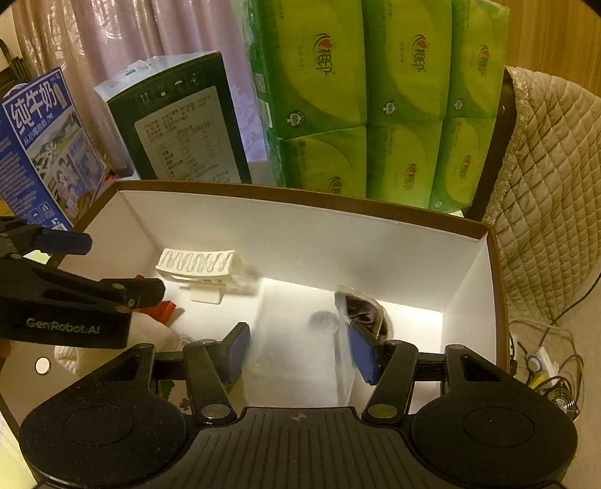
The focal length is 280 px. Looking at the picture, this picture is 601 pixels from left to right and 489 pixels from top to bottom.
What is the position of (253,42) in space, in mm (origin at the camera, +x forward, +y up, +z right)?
(175, 154, -35)

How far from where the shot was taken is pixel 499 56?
0.181m

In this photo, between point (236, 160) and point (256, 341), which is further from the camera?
point (236, 160)

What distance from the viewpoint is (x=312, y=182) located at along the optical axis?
254 millimetres

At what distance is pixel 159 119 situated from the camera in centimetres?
23.5

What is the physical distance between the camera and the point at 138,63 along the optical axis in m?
0.340

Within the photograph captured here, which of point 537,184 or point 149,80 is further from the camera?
point 537,184

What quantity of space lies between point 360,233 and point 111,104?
246mm

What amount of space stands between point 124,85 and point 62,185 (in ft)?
0.807

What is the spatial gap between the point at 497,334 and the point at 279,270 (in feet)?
0.645

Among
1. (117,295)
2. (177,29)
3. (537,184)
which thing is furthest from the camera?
(177,29)

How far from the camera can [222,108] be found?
275mm

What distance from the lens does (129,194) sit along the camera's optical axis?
25.2cm

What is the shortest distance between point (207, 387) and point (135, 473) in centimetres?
3.3

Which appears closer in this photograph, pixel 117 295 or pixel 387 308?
pixel 117 295

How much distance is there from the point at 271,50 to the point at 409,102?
0.123 meters

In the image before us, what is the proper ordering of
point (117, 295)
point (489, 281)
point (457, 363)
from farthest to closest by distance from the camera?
point (489, 281) → point (117, 295) → point (457, 363)

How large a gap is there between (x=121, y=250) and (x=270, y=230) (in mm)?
180

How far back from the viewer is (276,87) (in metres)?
0.188

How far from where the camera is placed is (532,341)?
47.6cm

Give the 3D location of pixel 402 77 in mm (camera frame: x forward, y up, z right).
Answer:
(194, 138, 83)

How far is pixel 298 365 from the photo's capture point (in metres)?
0.224

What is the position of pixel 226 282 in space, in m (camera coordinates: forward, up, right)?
(0.256, -0.035, -0.069)
